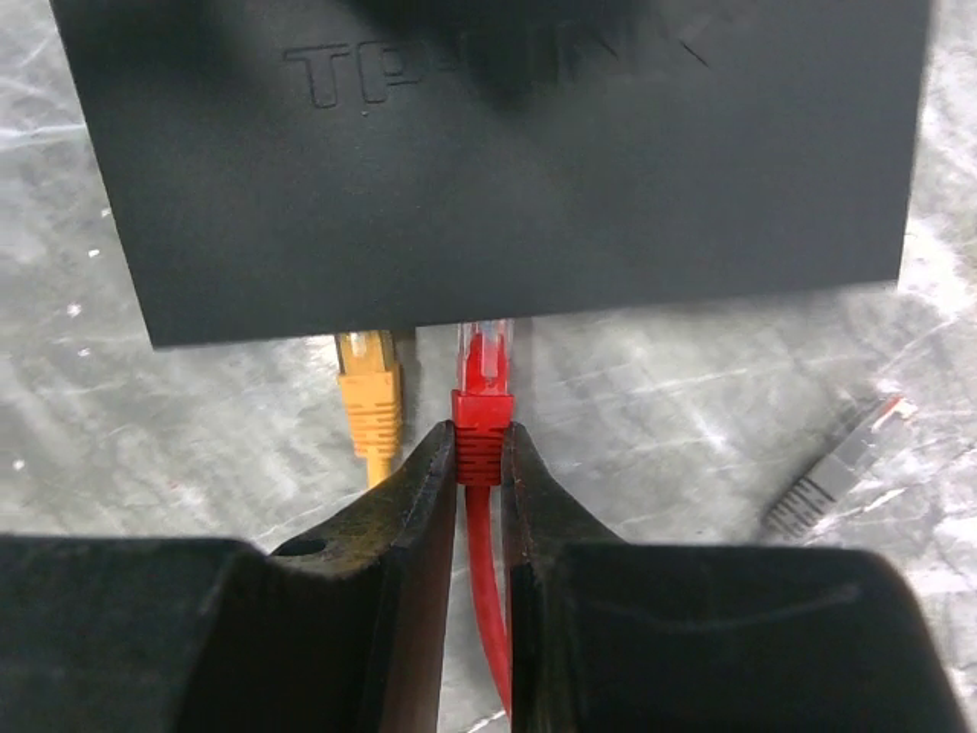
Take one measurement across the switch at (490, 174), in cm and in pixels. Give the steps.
Actual size ≈ 16.7 cm
Opposite edges: (103, 174), (912, 174)
Apparent size = 912 - 103 = 809 px
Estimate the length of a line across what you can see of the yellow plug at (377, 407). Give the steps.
Actual size ≈ 1.3 cm
Opposite edges: (346, 410), (402, 406)
Apparent size = √((402 - 346)² + (410 - 406)²) = 56 px
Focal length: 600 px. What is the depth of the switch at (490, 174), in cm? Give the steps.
Depth = focal length · actual size / apparent size = 600 · 16.7 / 809 = 12.4 cm
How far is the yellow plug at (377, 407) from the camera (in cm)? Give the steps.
Depth = focal length · actual size / apparent size = 600 · 1.3 / 56 = 13.9 cm
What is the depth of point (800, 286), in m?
0.13
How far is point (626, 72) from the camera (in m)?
0.12
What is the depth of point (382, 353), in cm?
13.7
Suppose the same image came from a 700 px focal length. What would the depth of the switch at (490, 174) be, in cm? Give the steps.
Depth = focal length · actual size / apparent size = 700 · 16.7 / 809 = 14.4 cm
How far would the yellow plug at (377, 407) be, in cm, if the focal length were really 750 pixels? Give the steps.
Depth = focal length · actual size / apparent size = 750 · 1.3 / 56 = 17.4 cm
